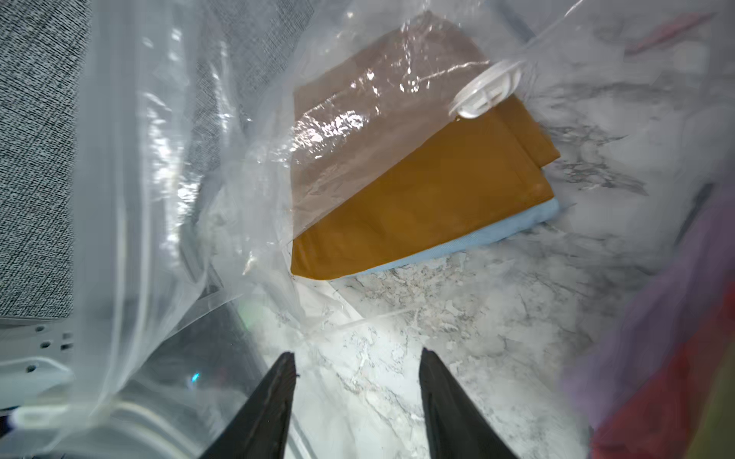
Look at the orange trousers located at (418, 207). Is the white valve located at (487, 92) farther from the camera than that, or closer?
closer
Can you tell if the light blue trousers located at (529, 220) is to the right of your hand? (Y/N)
Y
Should the gripper go down or up in the frame to widen its gap from the white valve located at (487, 92)?
down
Relative to the light blue trousers located at (529, 220), where is the orange trousers located at (418, 207) along the camera's left/right, up/down and forward/back axes? Give it in centimeters.
9.6 centimeters to the left, 1.3 centimeters up, 3.1 centimeters forward
State which side of the image the white valve located at (487, 92) should be moved toward to align with the gripper.
left
